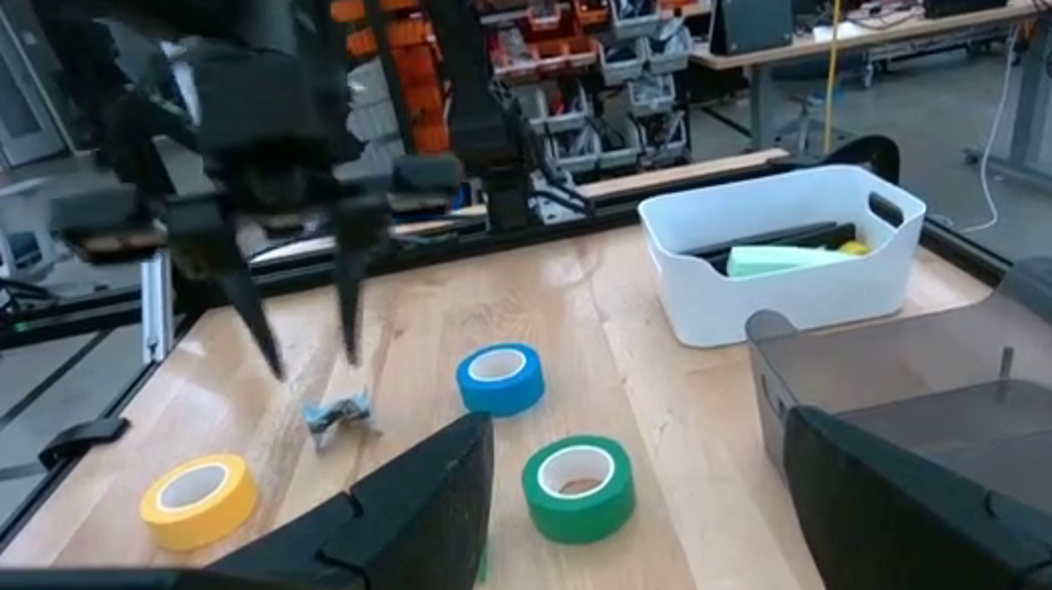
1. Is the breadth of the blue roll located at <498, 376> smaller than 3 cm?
No.
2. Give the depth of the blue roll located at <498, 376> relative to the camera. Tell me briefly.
Roughly 47.3 cm from the viewpoint.
